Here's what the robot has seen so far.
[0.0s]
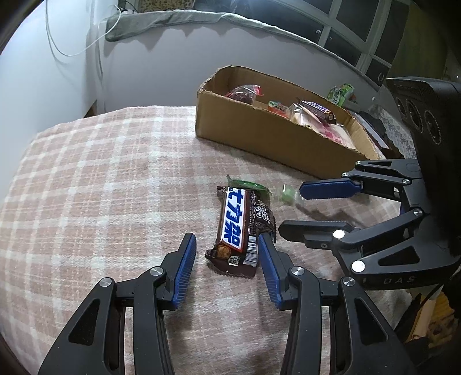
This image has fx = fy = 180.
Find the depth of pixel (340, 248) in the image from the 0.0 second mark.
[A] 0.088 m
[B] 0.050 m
[A]
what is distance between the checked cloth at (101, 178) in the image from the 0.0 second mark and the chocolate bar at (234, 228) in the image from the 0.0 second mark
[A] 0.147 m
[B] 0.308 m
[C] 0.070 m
[A]
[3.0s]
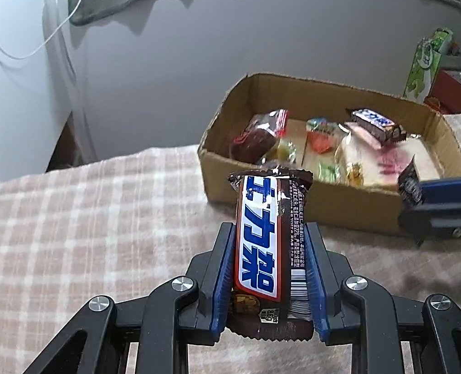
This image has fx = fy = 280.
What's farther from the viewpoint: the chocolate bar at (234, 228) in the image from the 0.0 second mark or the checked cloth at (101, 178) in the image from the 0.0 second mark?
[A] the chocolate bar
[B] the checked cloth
[B]
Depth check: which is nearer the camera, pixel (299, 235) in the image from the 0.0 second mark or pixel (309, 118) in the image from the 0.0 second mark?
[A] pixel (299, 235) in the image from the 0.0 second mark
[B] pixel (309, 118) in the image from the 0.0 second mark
[A]
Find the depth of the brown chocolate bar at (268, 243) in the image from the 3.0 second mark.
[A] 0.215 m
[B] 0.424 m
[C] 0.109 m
[C]
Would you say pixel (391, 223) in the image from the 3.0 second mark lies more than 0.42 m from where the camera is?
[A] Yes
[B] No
[B]
